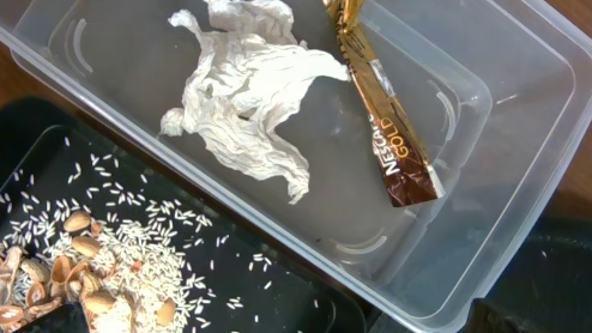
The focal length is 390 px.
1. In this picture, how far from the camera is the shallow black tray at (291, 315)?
Around 280 millimeters.
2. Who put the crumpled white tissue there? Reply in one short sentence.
I can't tell from the photo who put it there.
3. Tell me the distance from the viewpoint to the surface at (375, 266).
Around 290 millimeters.
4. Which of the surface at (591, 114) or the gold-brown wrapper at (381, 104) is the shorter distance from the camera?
The surface at (591, 114).
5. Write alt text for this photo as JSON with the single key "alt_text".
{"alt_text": "A clear plastic container holding a crumpled white tissue and a gold and brown wrapper, beside a black tray with scattered rice grains, nuts and shells."}
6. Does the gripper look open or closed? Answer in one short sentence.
The gripper looks open, with its dark tips far apart at the bottom edge.
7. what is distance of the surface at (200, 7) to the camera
Around 293 millimeters.
